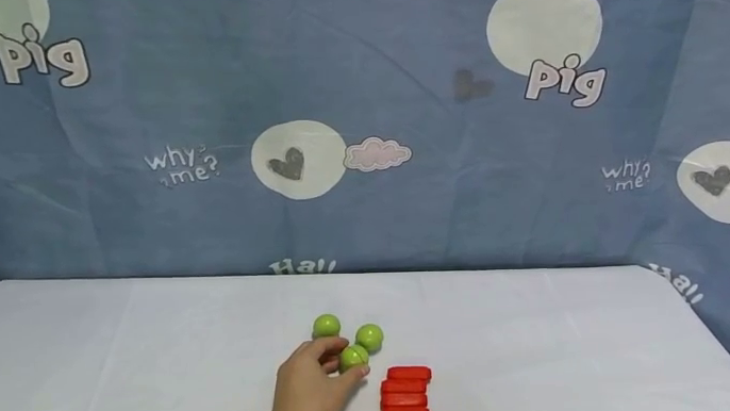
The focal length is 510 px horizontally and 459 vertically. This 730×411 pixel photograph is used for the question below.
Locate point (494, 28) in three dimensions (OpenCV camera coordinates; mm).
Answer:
(156, -237, 588)

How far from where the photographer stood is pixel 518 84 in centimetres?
63.6

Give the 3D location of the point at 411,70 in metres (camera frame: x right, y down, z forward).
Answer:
(0.058, -0.189, 0.630)

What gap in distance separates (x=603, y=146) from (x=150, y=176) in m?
0.60

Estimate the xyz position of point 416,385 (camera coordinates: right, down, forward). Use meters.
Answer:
(0.061, 0.227, 0.625)

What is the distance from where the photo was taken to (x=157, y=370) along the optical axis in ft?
2.09

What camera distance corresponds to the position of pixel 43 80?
599 mm

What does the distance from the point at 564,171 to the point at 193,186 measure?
51.6cm

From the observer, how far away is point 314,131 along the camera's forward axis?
2.173ft

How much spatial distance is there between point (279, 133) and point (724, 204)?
2.025 feet

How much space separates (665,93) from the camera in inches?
25.84

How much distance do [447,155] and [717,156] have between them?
0.37m

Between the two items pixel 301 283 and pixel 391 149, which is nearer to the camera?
pixel 391 149

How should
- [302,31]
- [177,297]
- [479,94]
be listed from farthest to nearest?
[177,297] > [479,94] > [302,31]

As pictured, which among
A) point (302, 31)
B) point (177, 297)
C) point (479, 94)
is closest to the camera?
point (302, 31)

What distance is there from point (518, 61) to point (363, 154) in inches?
9.66

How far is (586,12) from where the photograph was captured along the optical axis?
54.8 centimetres

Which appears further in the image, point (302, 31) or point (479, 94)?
point (479, 94)

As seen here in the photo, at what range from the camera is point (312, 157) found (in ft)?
2.24

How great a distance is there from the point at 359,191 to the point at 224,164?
7.33 inches

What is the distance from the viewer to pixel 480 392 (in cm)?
62.0

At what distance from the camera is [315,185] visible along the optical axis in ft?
2.33
